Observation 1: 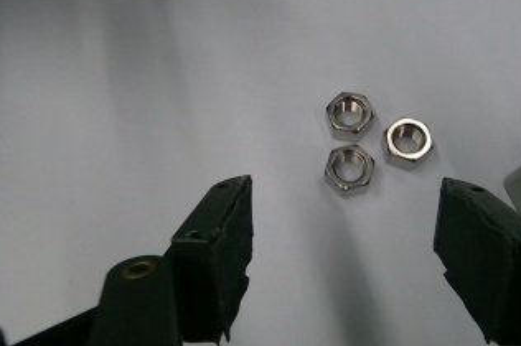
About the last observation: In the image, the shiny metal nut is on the right.
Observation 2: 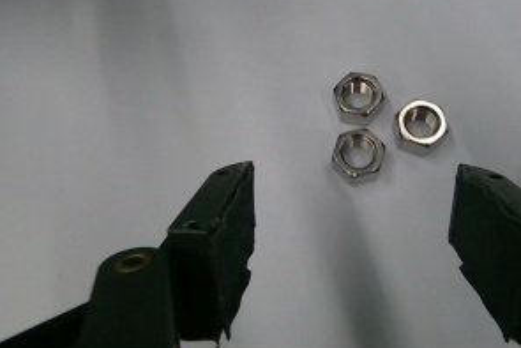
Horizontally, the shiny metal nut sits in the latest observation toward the right.
